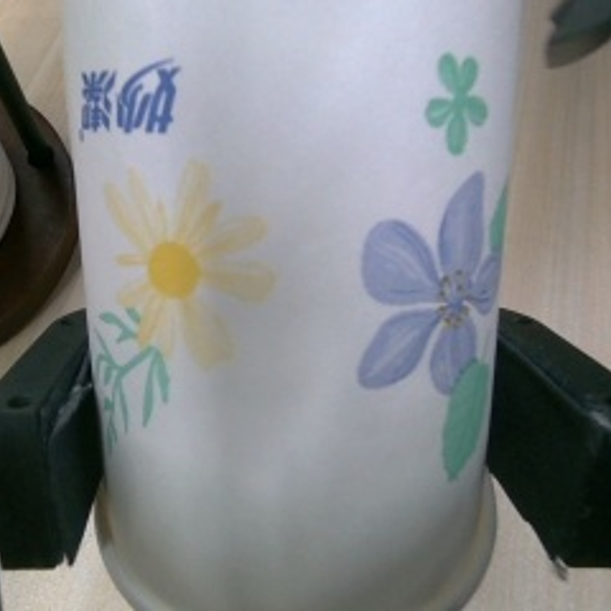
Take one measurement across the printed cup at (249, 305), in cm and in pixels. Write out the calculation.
Physical size ≈ 4.4 cm
Opposite edges: (87, 305), (495, 305)
Apparent size = 495 - 87 = 408 px
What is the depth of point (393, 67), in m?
0.05
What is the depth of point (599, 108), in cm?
21.2
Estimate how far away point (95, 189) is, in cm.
5.7
